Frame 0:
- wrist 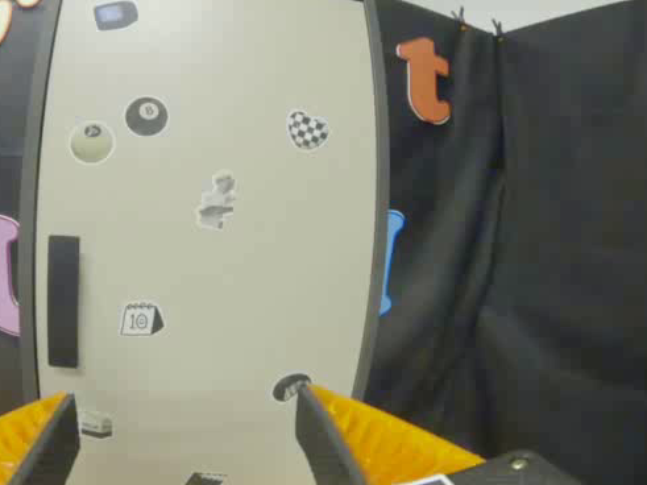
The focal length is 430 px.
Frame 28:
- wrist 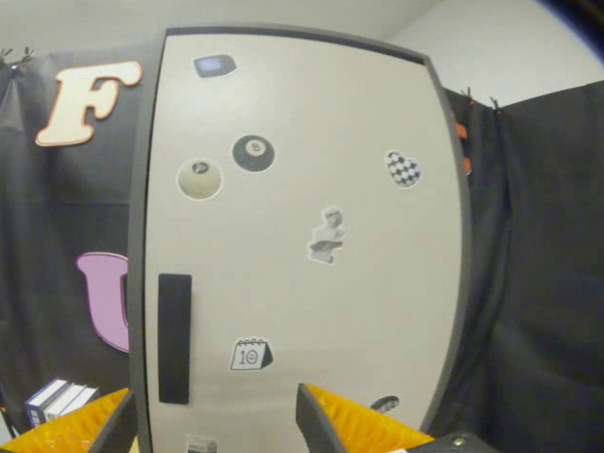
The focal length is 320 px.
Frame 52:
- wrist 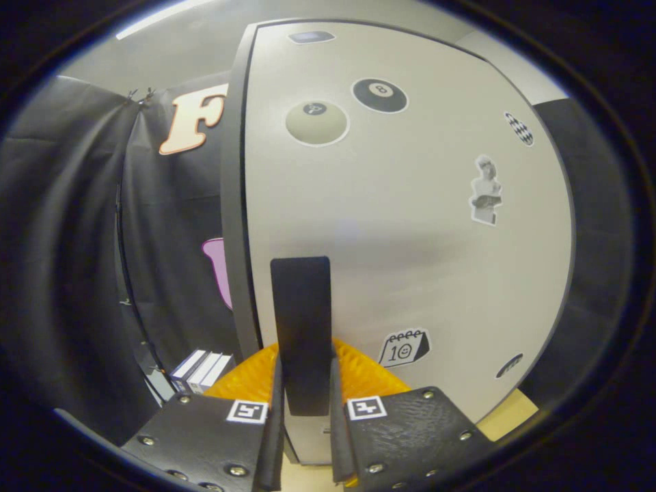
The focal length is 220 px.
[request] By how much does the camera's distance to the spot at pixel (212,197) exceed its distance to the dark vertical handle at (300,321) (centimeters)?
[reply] 48.6
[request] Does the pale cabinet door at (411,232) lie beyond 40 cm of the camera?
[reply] Nope
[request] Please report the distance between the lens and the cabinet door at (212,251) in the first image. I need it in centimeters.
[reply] 38.8
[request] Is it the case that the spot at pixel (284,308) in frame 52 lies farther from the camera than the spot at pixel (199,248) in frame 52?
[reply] Nope
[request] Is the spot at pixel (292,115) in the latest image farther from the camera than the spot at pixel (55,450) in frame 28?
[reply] Yep
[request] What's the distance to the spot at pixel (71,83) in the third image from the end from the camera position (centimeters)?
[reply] 32.2
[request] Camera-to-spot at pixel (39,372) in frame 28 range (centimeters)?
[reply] 56.6
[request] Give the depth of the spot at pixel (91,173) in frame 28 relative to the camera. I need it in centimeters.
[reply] 67.6
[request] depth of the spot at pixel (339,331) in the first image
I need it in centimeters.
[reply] 44.8
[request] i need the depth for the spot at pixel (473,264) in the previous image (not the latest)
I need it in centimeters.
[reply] 86.8
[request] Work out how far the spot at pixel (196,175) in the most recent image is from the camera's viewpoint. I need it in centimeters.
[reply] 58.1
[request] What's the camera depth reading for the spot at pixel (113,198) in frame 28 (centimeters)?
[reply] 68.8
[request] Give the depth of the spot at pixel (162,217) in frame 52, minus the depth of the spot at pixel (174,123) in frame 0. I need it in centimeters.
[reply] 22.1
